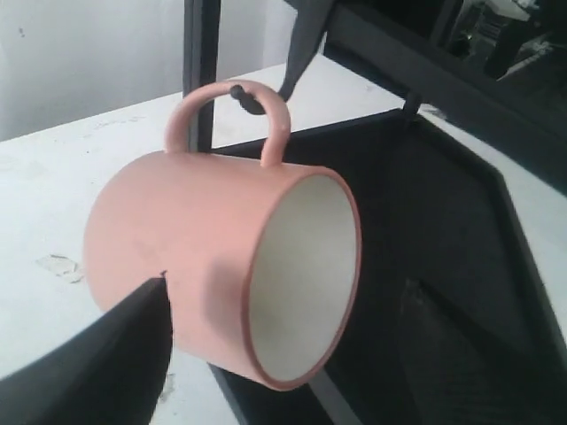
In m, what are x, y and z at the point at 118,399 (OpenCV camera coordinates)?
(-0.031, 0.040, 0.085)

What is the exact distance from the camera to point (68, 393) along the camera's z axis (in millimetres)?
67

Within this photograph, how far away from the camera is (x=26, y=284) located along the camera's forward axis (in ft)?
1.358

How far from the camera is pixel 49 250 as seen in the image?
0.448 metres

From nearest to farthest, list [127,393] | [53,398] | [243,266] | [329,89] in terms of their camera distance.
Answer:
[53,398] < [127,393] < [243,266] < [329,89]

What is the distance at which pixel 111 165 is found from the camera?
1.852ft

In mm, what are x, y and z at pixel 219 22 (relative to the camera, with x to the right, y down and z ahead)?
(-41, -111, 285)

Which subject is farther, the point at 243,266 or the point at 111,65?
the point at 111,65

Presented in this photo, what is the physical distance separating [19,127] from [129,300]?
0.636m

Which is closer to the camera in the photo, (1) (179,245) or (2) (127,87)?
(1) (179,245)

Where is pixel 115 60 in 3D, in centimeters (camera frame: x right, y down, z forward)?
(-25.8, -20.5, 68.2)

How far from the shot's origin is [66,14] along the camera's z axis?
596 mm

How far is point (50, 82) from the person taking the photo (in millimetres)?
625

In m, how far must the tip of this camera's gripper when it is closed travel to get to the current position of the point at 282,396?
0.266

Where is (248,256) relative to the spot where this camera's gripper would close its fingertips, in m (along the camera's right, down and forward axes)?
(-0.013, -0.011, 0.023)

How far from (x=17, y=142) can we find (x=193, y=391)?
413 millimetres

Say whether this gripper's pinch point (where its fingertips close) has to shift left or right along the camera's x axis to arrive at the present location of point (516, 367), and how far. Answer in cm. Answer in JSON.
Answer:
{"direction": "right", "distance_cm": 3.9}

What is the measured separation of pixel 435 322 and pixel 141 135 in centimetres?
59.1

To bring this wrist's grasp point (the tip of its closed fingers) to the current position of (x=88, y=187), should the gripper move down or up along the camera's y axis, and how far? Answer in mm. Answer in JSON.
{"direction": "up", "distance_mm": 39}

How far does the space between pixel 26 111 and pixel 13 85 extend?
0.041 metres

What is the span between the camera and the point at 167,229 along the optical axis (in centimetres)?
16.1

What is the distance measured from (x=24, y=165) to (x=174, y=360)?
0.329m

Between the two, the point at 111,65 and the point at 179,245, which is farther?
the point at 111,65

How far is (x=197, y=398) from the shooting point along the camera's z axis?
1.168 feet

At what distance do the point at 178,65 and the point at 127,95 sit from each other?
0.353 feet

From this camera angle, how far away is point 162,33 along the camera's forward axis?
28.34 inches

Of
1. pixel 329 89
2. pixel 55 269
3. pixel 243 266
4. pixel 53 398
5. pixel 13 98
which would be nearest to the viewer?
pixel 53 398
